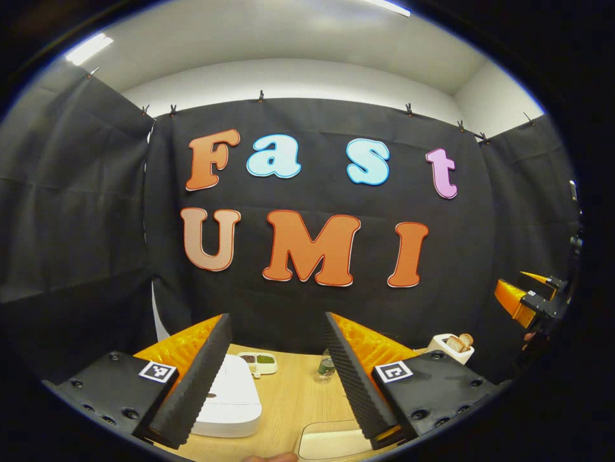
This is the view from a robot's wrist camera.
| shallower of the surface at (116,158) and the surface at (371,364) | the surface at (371,364) |
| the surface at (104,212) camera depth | 0.531 m |
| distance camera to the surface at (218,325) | 0.113 m |
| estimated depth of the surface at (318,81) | 0.862 m |
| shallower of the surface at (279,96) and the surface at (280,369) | the surface at (280,369) |
